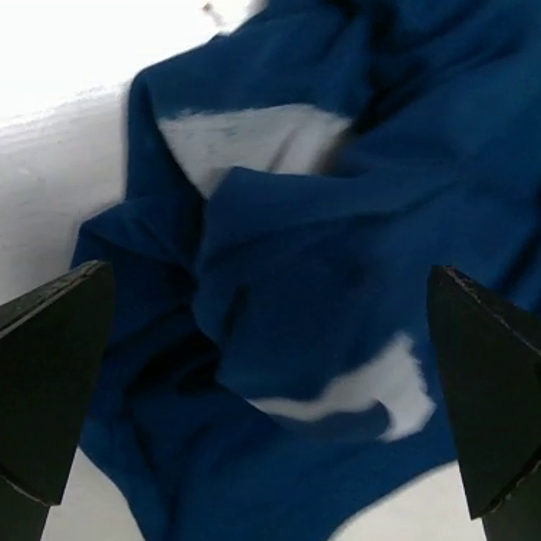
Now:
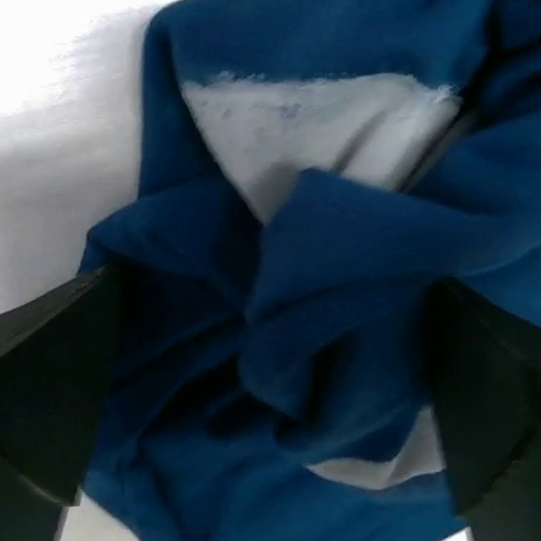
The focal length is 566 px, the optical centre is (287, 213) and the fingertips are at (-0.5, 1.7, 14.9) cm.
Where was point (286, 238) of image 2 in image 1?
[222, 206]
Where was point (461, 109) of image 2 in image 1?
[352, 128]
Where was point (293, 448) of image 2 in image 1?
[230, 381]
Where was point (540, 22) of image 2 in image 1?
[399, 67]
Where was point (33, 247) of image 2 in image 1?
[42, 245]
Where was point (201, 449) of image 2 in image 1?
[173, 406]
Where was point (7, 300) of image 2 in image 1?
[15, 290]
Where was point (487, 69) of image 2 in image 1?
[374, 104]
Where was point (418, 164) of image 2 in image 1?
[325, 165]
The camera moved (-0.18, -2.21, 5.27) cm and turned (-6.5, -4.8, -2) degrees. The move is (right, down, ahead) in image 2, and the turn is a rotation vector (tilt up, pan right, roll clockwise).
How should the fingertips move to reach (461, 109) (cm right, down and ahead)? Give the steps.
Match in image 1: (352, 128)
Lens distortion: small
Corrected for the turn = (352, 128) rotated by (6.5, 4.8, 2) degrees = (407, 63)
Disparity in x = 407 - 461 = -54 px
Pixels from centre = 407 - 287 = 120 px
Depth = (focal length · move right - pixels from centre · move ahead) / disparity = (566 · (-0.18) - 120 · 5.27) / (-54) = (-101.88 - 632.4) / (-54) = -734.28 / (-54) = 13.6 cm
Right of the camera = (x - centre x) · depth / focal length = (461 - 287) · 13.6 / 566 = 4.2 cm
Down from the camera = (y - centre y) · depth / focal length = (109 - 213) · 13.6 / 566 = -2.5 cm
From the fingertips = (right, down, depth) - fingertips = (4.2, -2.5, 13.6) - (-0.5, 1.7, 14.9) = (4.7, -4.2, -1.3) cm
Is that point where the fingertips would close? no
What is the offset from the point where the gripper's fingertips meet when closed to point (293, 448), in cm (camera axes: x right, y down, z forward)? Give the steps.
Match in image 1: (230, 381)
Lens distortion: small
Corrected for the turn = (230, 381) rotated by (6.5, 4.8, 2) degrees = (274, 311)
Disparity in y = 311 - 448 = -137 px
Pixels from centre = 311 - 213 = 98 px
Depth = (focal length · move down - pixels from centre · move ahead) / disparity = (566 · (-2.21) - 98 · 5.27) / (-137) = (-1250.86 - 516.46) / (-137) = -1767.32 / (-137) = 12.9 cm
Right of the camera = (x - centre x) · depth / focal length = (293 - 287) · 12.9 / 566 = 0.1 cm
Down from the camera = (y - centre y) · depth / focal length = (448 - 213) · 12.9 / 566 = 5.4 cm
From the fingertips = (right, down, depth) - fingertips = (0.1, 5.4, 12.9) - (-0.5, 1.7, 14.9) = (0.6, 3.7, -2.0) cm
Is that point where the fingertips would close? maybe
